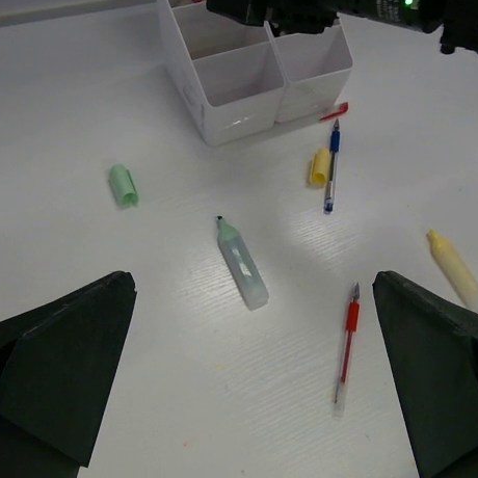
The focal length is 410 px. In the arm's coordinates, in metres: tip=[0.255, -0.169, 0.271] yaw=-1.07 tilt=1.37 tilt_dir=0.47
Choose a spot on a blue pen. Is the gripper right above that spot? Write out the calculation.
Blue pen: at (329, 202)
Spot straight below the gripper: (218, 379)
Gap right in the picture ≈ 0.116 m
Gap up in the picture ≈ 0.197 m
Picture right, in the arm's axes = (cos(yaw), sin(yaw)) = (cos(-1.07), sin(-1.07)) = (0.480, -0.877)
Picture up, in the arm's axes = (-sin(yaw), cos(yaw)) = (0.877, 0.480)
Move = gap right × picture right + gap up × picture up = 0.116 × (0.480, -0.877) + 0.197 × (0.877, 0.480) = (0.228, -0.007) m
Goal = tip + move = (0.255, -0.169) + (0.228, -0.007) = (0.483, -0.176) m
Distance to move = √(0.228² + (-0.007)²) = 0.228 m
Lined up (within 0.02 m)? 0.228 ≥ 0.02, so no
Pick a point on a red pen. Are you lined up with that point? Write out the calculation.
Red pen: at (354, 307)
Spot straight below the gripper: (218, 379)
Gap right in the picture ≈ 0.135 m
Gap up in the picture ≈ 0.073 m
Picture right, in the arm's axes = (cos(yaw), sin(yaw)) = (cos(-1.07), sin(-1.07)) = (0.480, -0.877)
Picture up, in the arm's axes = (-sin(yaw), cos(yaw)) = (0.877, 0.480)
Move = gap right × picture right + gap up × picture up = 0.135 × (0.480, -0.877) + 0.073 × (0.877, 0.480) = (0.129, -0.083) m
Goal = tip + move = (0.255, -0.169) + (0.129, -0.083) = (0.384, -0.252) m
Distance to move = √(0.129² + (-0.083)²) = 0.153 m
Lined up (within 0.02 m)? 0.153 ≥ 0.02, so no
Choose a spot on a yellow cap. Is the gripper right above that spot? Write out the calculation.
Yellow cap: at (320, 168)
Spot straight below the gripper: (218, 379)
Gap right in the picture ≈ 0.103 m
Gap up in the picture ≈ 0.231 m
Picture right, in the arm's axes = (cos(yaw), sin(yaw)) = (cos(-1.07), sin(-1.07)) = (0.480, -0.877)
Picture up, in the arm's axes = (-sin(yaw), cos(yaw)) = (0.877, 0.480)
Move = gap right × picture right + gap up × picture up = 0.103 × (0.480, -0.877) + 0.231 × (0.877, 0.480) = (0.252, 0.021) m
Goal = tip + move = (0.255, -0.169) + (0.252, 0.021) = (0.507, -0.148) m
Distance to move = √(0.252² + 0.021²) = 0.253 m
Lined up (within 0.02 m)? 0.253 ≥ 0.02, so no
